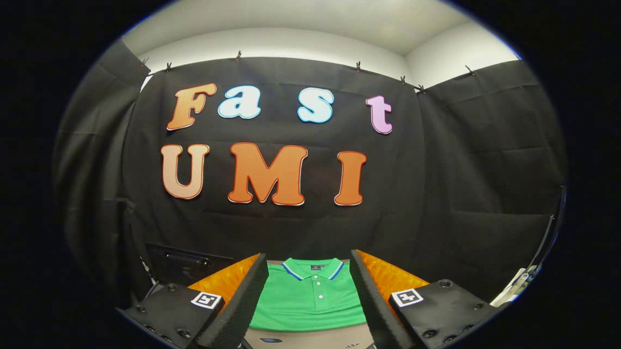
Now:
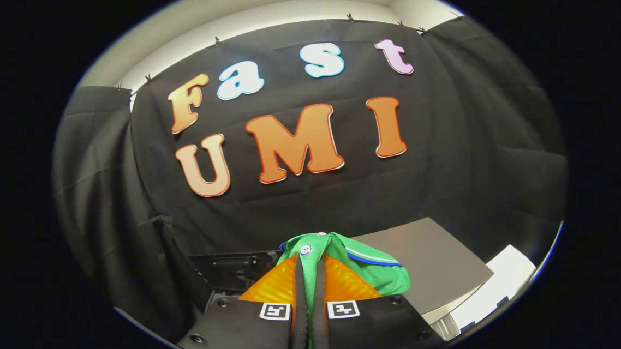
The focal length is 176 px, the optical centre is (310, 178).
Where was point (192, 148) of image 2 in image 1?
[178, 148]
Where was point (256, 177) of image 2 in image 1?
[225, 193]
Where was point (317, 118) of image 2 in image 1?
[292, 158]
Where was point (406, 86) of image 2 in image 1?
[379, 145]
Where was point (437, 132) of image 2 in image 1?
[397, 189]
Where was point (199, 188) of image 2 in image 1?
[171, 187]
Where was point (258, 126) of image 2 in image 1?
[241, 150]
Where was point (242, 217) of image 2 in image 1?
[199, 225]
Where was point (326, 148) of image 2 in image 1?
[292, 186]
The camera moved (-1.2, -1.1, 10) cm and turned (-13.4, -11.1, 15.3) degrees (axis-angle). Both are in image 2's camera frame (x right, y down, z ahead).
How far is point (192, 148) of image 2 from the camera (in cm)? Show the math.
Match in image 1: (178, 148)
Lens distortion: too large to triangulate
Depth: about 74.7 cm
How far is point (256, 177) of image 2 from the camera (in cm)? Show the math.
Match in image 1: (225, 193)
Lens distortion: too large to triangulate
Depth: about 77.5 cm
